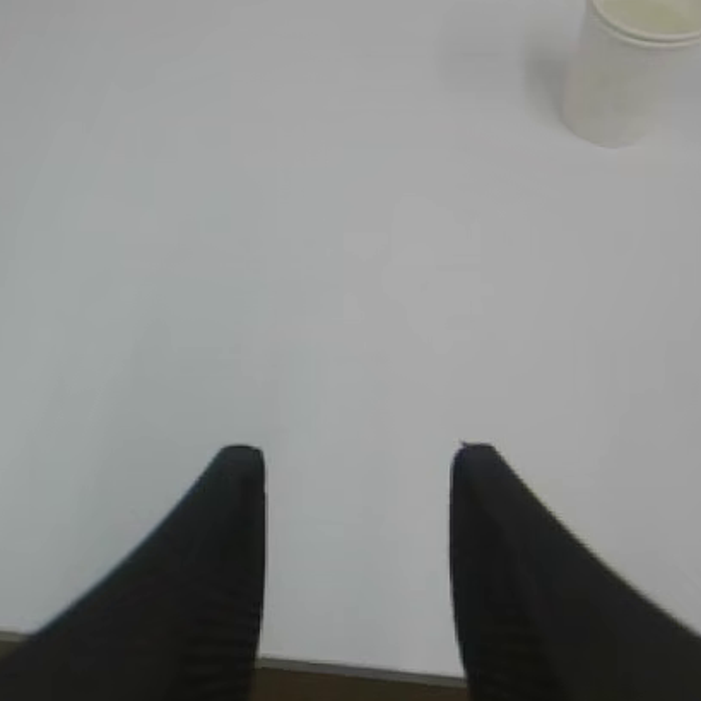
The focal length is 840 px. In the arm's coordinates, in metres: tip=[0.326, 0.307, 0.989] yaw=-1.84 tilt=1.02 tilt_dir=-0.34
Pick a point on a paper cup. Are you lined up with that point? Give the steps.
Paper cup: pixel (653, 7)
Spot straight below the gripper: below the picture
Offset right in the picture ≈ 0.185 m
Offset up in the picture ≈ 0.363 m
Picture right, in the arm's axes = (cos(yaw), sin(yaw)) = (cos(-1.84), sin(-1.84)) = (-0.266, -0.964)
Picture up, in the arm's axes = (-sin(yaw), cos(yaw)) = (0.964, -0.266)
Move = offset right × picture right + offset up × picture up = 0.185 × (-0.266, -0.964) + 0.363 × (0.964, -0.266) = (0.301, -0.275) m
Target = tip + move = (0.326, 0.307) + (0.301, -0.275) = (0.627, 0.032) m
Length of the move = √(0.301² + (-0.275)²) = 0.408 m
Lined up (within 0.02 m)? 0.408 ≥ 0.02, so no
